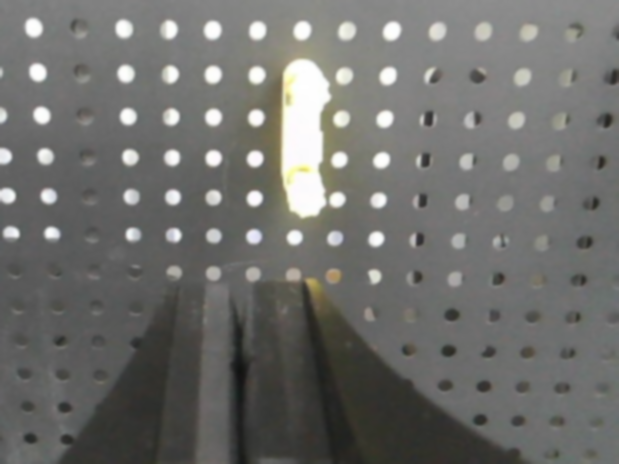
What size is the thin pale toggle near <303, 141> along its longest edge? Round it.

roughly 6cm

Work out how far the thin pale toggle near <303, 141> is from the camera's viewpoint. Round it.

roughly 21cm

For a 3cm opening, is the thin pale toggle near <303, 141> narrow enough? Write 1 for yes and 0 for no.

1

